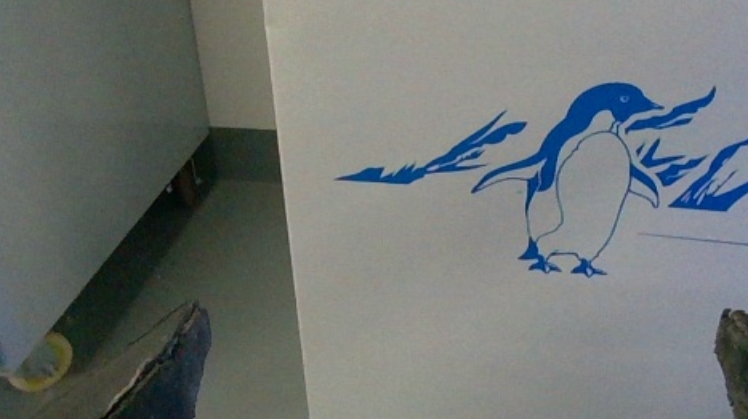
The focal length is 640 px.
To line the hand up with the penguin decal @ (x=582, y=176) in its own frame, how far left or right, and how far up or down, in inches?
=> Right 3.6 in; down 4.1 in.
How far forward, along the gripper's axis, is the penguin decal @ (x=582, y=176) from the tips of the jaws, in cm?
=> 24.2 cm.
